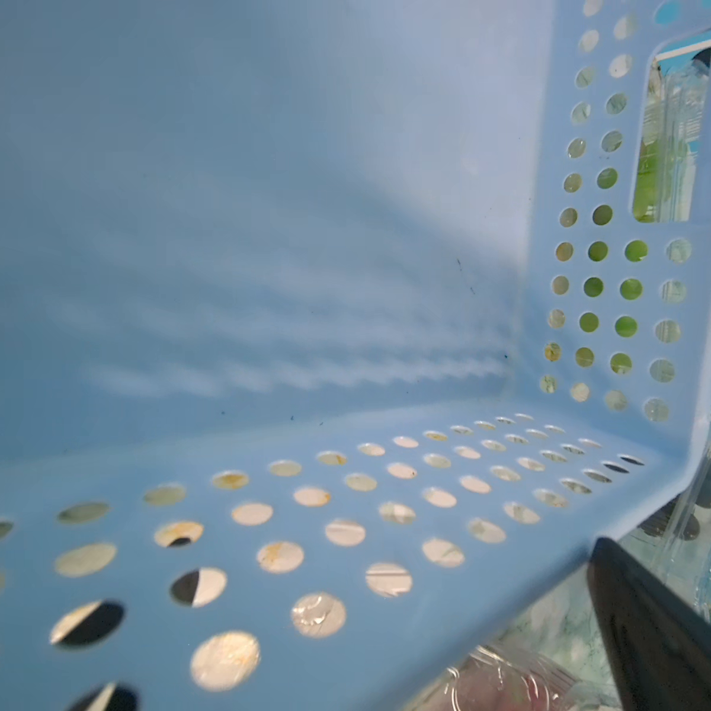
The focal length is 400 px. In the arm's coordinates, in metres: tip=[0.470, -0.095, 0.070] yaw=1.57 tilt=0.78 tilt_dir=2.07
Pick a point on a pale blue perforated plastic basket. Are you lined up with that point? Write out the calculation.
Pale blue perforated plastic basket: at (181, 238)
Going straight down, the gripper lands at: (384, 559)
Error right in the picture ≈ -0.027 m
Error up in the picture ≈ 0.073 m
Picture right, in the arm's axes = (cos(yaw), sin(yaw)) = (cos(1.57), sin(1.57)) = (0.001, 1.000)
Picture up, in the arm's axes = (-sin(yaw), cos(yaw)) = (-1.000, 0.001)
Move = error right × picture right + error up × picture up = -0.027 × (0.001, 1.000) + 0.073 × (-1.000, 0.001) = (-0.073, -0.027) m
New position = tip + move = (0.470, -0.095) + (-0.073, -0.027) = (0.397, -0.122) m
Length of the move = √((-0.073)² + (-0.027)²) = 0.078 m
Lined up (within 0.02 m)? 0.078 ≥ 0.02, so no
